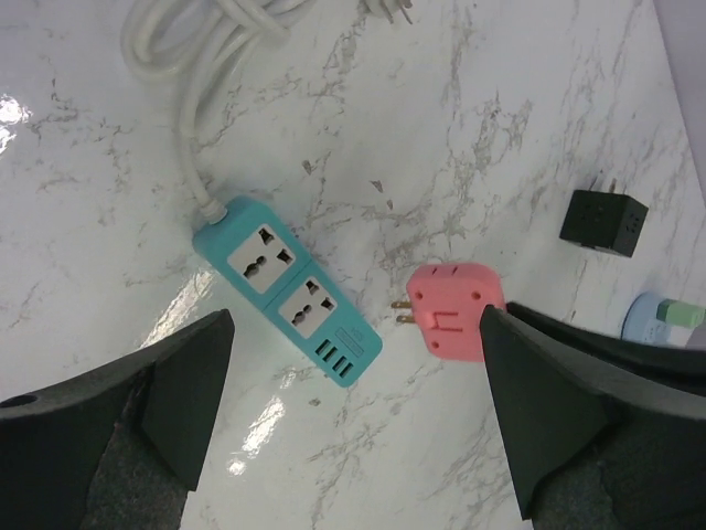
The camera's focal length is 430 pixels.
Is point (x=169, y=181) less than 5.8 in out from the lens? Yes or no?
No.

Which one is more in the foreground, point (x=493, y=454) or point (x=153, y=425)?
Point (x=153, y=425) is in front.

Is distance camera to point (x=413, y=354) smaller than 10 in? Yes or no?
No.

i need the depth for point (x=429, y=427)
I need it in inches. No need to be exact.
About 18 in.

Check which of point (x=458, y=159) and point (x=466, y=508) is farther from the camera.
Point (x=466, y=508), by depth.

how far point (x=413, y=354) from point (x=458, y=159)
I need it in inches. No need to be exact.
~7 in

